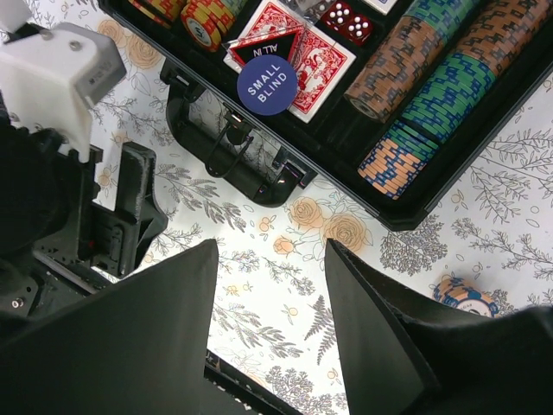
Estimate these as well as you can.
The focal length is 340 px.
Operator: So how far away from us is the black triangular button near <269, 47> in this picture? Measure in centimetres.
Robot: The picture puts the black triangular button near <269, 47> at a depth of 27.1 centimetres.
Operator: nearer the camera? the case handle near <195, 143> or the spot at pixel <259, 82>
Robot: For the case handle near <195, 143> versus the spot at pixel <259, 82>, closer to the camera is the spot at pixel <259, 82>.
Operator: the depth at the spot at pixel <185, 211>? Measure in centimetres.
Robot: The distance from the camera to the spot at pixel <185, 211> is 33.9 centimetres.
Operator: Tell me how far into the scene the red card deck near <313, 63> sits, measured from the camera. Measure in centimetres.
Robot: The estimated depth of the red card deck near <313, 63> from the camera is 27.3 centimetres.
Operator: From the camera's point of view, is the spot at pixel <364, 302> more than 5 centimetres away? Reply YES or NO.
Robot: YES
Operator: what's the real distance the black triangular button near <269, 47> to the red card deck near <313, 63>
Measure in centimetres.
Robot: The actual distance between the black triangular button near <269, 47> and the red card deck near <313, 63> is close to 3.8 centimetres.
